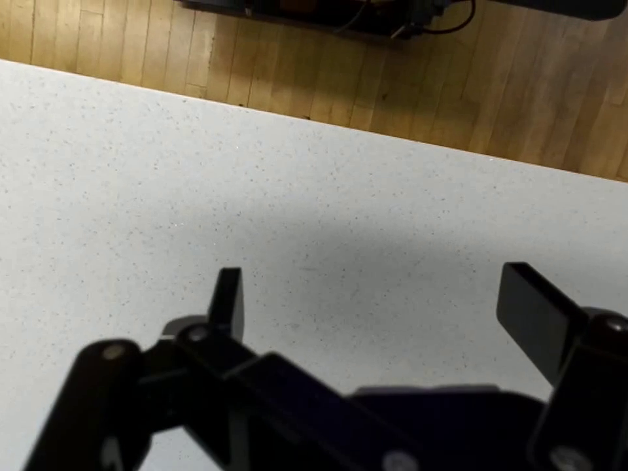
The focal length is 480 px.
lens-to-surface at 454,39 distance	132.1 cm
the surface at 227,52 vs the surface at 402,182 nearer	the surface at 402,182
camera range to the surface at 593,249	57.0 cm
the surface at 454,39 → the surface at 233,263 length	108.0 cm
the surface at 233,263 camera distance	52.8 cm
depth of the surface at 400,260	54.8 cm
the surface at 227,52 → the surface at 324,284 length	93.8 cm
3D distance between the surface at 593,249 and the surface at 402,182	24.0 cm
